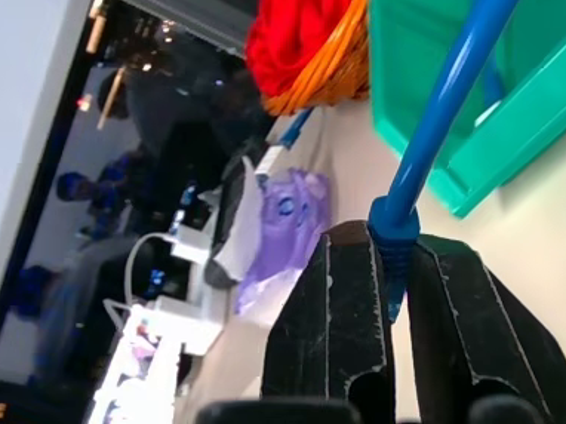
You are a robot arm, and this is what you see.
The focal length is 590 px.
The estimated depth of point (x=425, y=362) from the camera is 0.09 m.
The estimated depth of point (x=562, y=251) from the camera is 0.24 m.
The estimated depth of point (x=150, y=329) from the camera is 0.68 m.
